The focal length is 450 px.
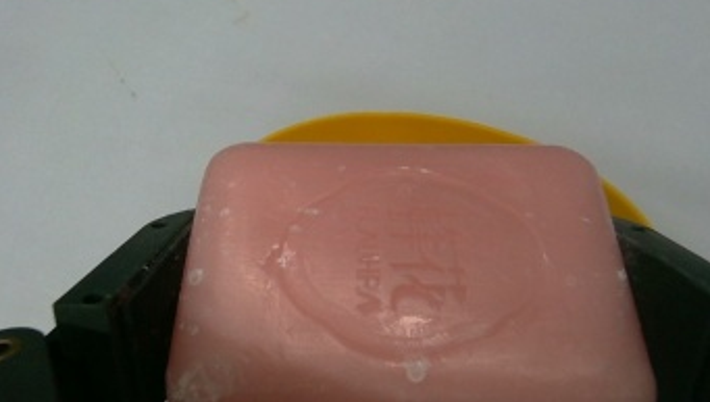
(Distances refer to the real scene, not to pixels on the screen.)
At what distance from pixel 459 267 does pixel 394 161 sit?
2.3cm

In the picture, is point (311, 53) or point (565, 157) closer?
point (565, 157)

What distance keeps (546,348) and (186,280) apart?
58 millimetres

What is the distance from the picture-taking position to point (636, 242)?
0.08 m

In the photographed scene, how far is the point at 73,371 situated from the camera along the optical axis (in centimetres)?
6.3

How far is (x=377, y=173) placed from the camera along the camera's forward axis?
0.08 meters

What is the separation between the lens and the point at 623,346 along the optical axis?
0.07 metres

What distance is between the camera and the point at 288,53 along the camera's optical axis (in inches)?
9.12

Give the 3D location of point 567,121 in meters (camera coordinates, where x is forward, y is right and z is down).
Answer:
(0.186, 0.087, -0.032)

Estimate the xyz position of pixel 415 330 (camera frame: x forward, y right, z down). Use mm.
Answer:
(68, 9, 20)

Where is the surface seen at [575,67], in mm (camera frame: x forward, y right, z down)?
(195, 94, -57)

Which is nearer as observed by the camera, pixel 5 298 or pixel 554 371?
pixel 554 371

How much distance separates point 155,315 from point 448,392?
0.05 meters

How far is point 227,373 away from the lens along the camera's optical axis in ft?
0.22

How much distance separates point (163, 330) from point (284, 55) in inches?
7.24

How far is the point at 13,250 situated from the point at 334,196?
0.22 metres

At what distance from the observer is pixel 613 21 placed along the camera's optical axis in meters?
0.20

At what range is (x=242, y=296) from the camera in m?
0.07

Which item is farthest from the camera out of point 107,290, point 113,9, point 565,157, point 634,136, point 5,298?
point 113,9

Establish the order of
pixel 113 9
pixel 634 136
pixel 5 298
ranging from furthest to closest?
pixel 113 9 > pixel 5 298 > pixel 634 136

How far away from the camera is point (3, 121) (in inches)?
10.10

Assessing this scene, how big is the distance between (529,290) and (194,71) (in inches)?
8.59
